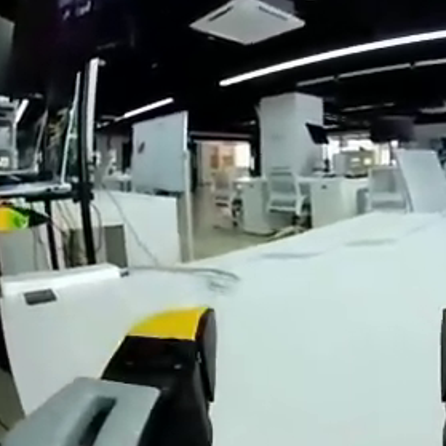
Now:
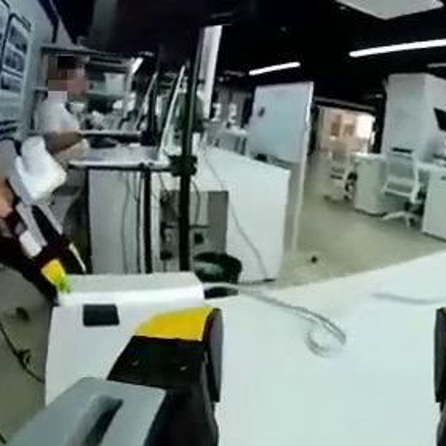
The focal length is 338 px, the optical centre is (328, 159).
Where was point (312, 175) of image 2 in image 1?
[198, 208]
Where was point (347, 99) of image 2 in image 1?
[222, 130]
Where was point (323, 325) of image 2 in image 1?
[219, 275]
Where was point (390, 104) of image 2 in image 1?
[264, 128]
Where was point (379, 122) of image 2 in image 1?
[256, 147]
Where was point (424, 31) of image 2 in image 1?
[289, 51]
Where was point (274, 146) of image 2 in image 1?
[158, 179]
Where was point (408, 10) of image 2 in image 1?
[272, 32]
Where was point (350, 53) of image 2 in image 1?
[220, 82]
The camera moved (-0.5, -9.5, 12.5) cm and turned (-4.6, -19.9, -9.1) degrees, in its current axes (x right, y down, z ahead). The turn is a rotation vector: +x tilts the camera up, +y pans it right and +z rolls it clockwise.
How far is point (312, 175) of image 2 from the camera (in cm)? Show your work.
In image 1: (198, 208)
Lens distortion: too large to triangulate
Estimated depth ≈ 527.7 cm
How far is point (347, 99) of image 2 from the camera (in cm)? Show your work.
In image 1: (222, 130)
Lens distortion: small
With the camera's turn undone = (222, 130) rotated by (4.6, 19.9, 9.1) degrees = (350, 97)
Disparity in x = 350 - 347 = 3 px, too small to triangulate
Estimated depth ≈ 479.7 cm
